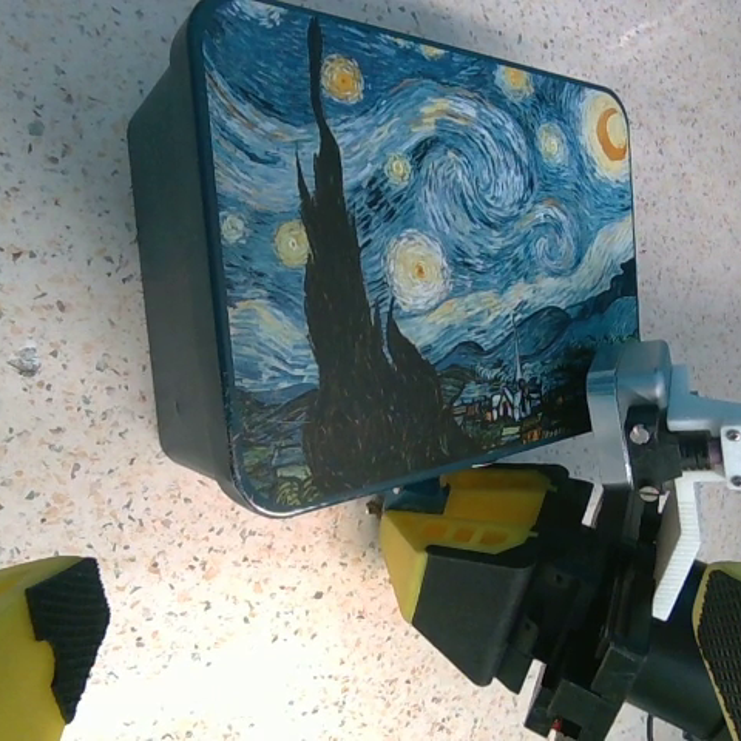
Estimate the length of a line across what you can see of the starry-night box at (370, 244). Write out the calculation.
True size ≈ 17.9 cm
Endpoints: (143, 268), (630, 218)
Size in pixels = sqrt((630 - 143)^2 + (268 - 218)^2) = 490 px
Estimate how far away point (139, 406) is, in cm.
20.1
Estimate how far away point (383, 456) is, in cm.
16.8
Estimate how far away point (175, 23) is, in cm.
20.7
